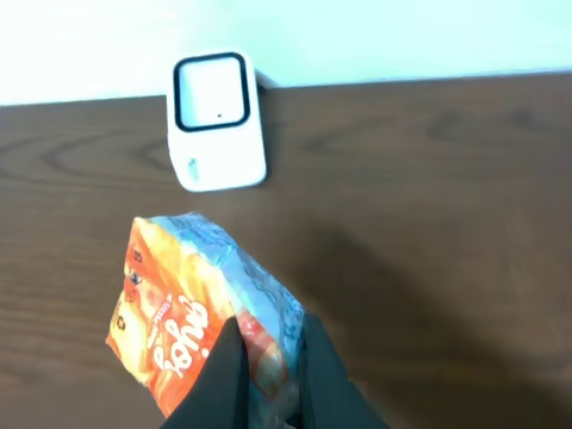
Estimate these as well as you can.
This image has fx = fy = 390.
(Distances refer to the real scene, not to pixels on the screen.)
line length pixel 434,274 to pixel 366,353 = 9.1 cm
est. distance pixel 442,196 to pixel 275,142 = 18.3 cm
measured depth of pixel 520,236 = 34.8 cm
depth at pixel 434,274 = 33.2 cm
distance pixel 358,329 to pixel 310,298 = 4.5 cm
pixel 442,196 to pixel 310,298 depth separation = 5.2 cm
